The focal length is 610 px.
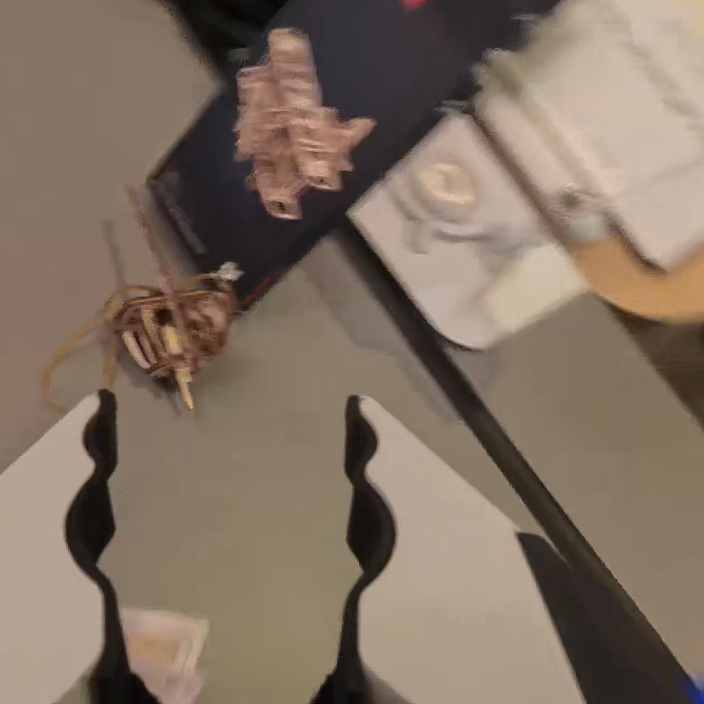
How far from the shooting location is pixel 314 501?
0.321 metres

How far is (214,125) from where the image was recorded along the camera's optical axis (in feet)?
1.125

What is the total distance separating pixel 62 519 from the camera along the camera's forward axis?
84mm

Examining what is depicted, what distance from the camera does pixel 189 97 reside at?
43.2cm

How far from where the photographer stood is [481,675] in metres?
0.069

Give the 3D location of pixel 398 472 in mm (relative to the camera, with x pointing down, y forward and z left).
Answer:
(22, 106, -7)

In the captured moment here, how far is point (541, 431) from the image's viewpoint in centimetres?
42.1

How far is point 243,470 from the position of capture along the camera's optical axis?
1.022 ft

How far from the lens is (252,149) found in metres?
0.335

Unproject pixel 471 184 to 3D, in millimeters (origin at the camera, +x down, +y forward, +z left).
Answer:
(-113, 500, -79)

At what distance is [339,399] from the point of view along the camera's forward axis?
363 mm
